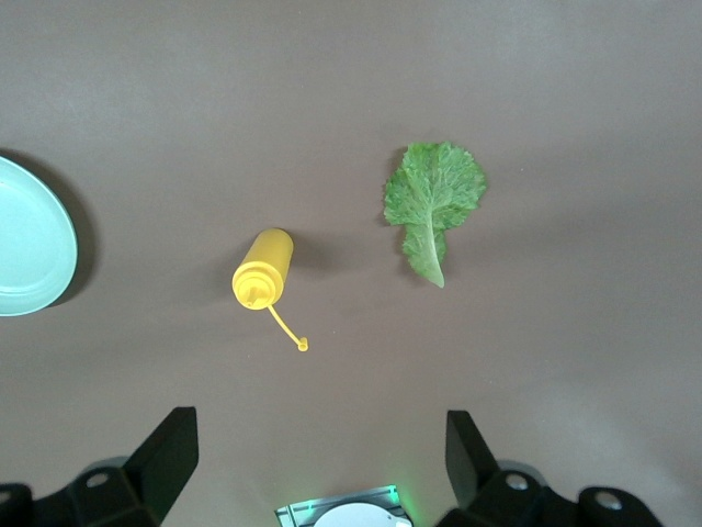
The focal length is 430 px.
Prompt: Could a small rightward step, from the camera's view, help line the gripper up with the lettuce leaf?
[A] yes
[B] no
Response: [A]

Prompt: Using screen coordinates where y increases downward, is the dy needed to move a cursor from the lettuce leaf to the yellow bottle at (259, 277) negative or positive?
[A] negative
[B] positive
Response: [B]

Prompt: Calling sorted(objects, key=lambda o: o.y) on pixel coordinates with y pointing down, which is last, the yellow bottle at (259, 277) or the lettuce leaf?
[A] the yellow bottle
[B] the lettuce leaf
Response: [A]

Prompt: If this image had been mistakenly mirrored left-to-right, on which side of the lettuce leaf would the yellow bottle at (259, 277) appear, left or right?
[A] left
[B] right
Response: [B]

